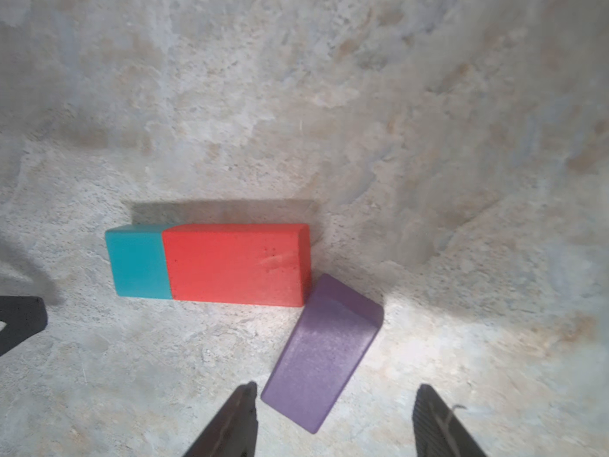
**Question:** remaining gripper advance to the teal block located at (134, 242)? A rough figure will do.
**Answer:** About 5 cm.

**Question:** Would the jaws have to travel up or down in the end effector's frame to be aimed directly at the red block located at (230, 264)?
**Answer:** Up.

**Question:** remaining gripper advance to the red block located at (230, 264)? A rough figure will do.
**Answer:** About 4 cm.

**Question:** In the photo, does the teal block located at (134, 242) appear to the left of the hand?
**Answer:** Yes.

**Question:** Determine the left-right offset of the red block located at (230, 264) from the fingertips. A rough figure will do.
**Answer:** Left by 4 cm.

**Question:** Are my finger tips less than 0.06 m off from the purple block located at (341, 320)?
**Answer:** Yes.

